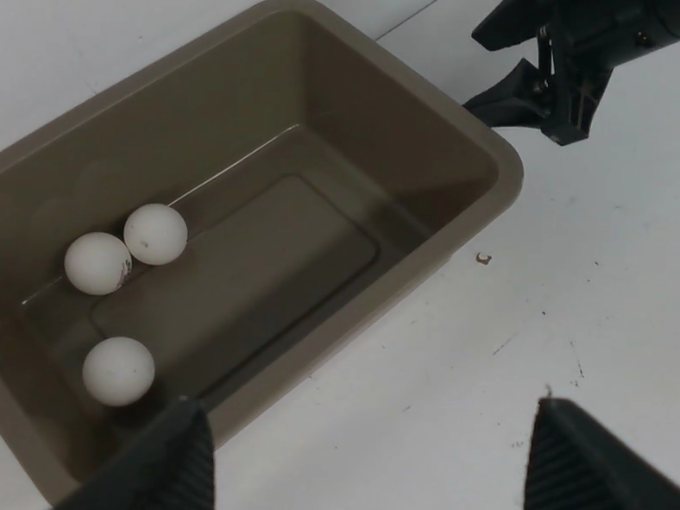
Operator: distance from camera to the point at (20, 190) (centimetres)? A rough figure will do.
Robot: 46
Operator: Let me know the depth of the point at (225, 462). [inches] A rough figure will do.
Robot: 18
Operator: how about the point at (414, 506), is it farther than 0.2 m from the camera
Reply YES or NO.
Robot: YES
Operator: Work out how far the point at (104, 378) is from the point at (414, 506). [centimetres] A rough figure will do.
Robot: 19
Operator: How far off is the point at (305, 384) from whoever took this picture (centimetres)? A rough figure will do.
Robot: 47
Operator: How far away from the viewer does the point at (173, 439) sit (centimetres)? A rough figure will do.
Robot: 10
